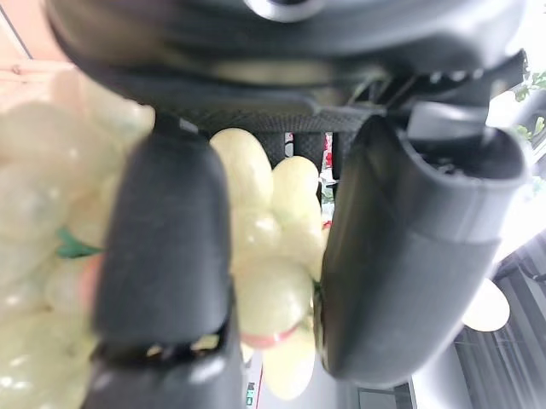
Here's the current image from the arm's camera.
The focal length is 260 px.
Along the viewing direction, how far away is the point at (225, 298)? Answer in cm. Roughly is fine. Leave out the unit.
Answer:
7
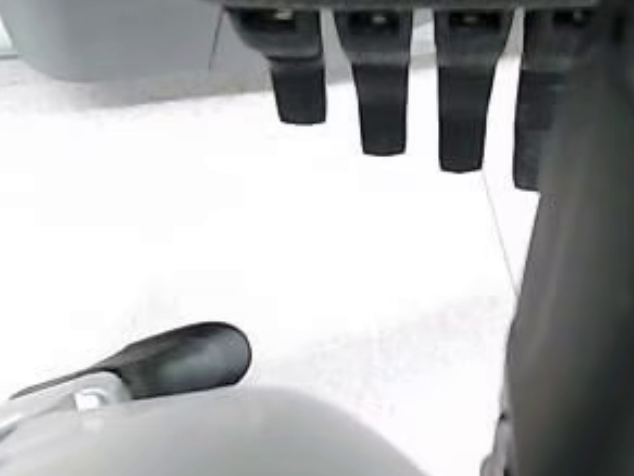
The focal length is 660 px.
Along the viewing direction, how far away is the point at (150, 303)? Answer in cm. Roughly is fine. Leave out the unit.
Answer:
58
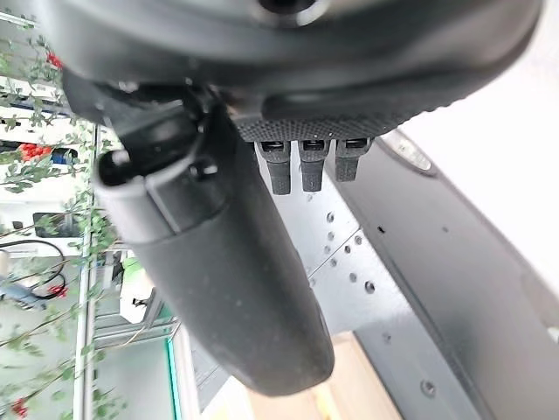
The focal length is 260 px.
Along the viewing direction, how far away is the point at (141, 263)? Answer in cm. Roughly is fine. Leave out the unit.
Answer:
7
